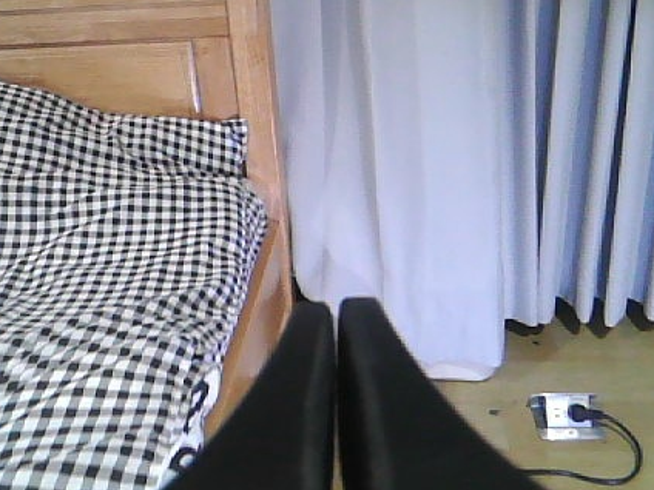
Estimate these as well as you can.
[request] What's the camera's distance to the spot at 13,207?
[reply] 43.7 inches
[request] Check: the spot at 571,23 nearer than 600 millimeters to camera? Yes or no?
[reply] No
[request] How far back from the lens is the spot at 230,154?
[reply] 50.7 inches
